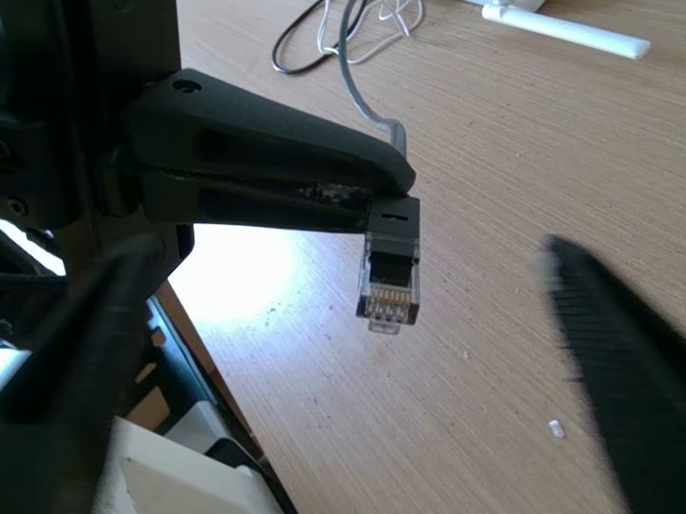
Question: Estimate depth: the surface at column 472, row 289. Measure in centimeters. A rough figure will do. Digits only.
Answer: 43

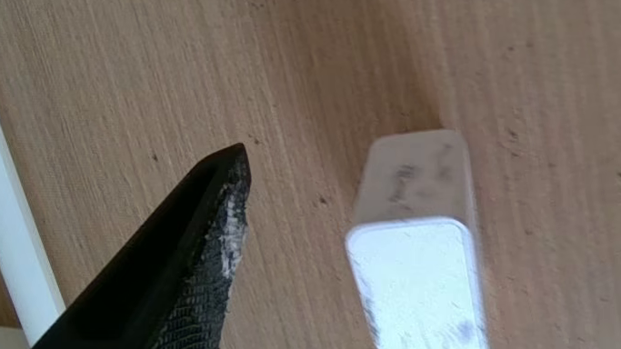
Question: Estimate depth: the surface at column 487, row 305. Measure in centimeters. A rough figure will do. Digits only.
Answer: 18

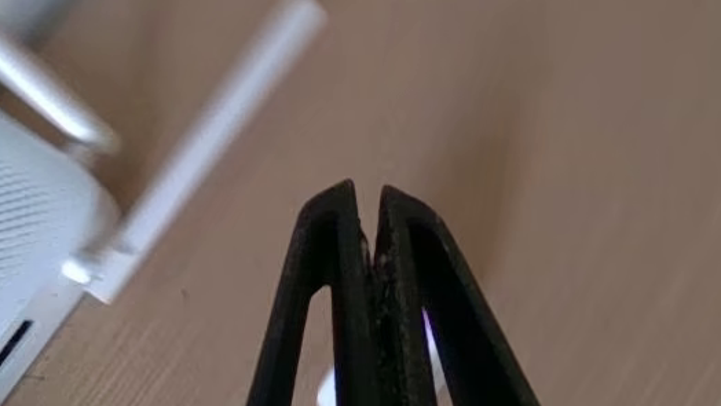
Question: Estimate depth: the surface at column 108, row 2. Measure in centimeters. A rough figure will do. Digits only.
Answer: 44

